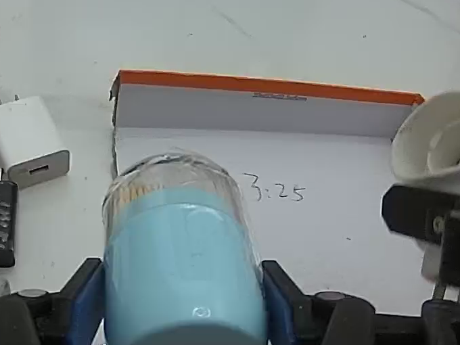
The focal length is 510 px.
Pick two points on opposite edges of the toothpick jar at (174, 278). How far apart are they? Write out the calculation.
Actual span ≈ 4.1 cm
Endpoints: (104, 281), (260, 275)
Apparent span = √((260 - 104)² + (281 - 275)²) = 156 px
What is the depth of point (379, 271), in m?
0.309
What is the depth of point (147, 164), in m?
0.162
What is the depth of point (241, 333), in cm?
11.2
